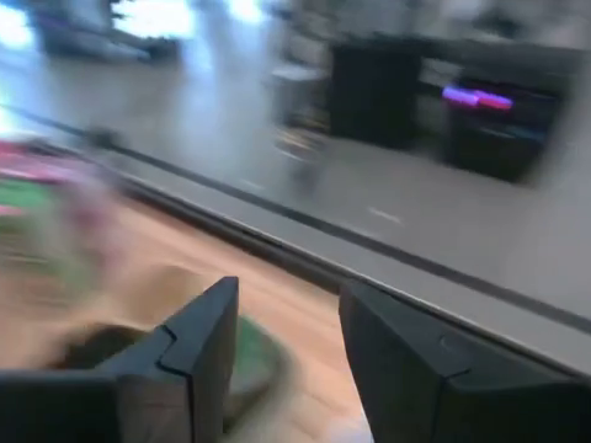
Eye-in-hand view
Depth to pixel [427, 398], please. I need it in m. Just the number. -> 0.064
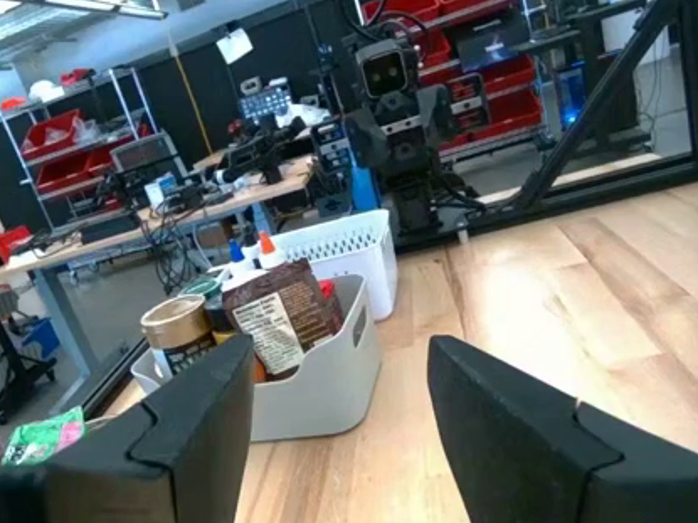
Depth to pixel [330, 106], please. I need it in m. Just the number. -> 4.568
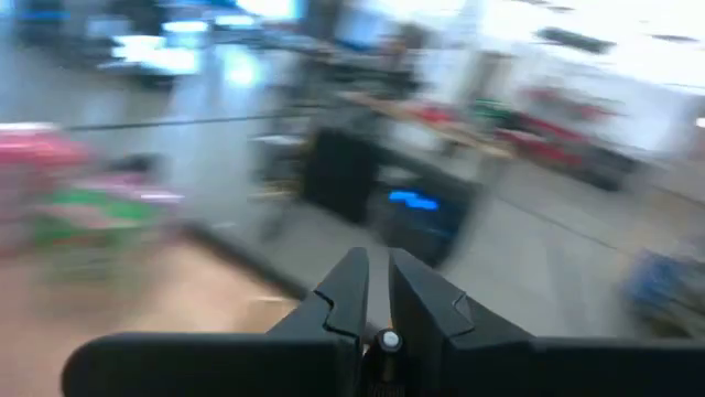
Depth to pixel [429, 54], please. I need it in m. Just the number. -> 3.726
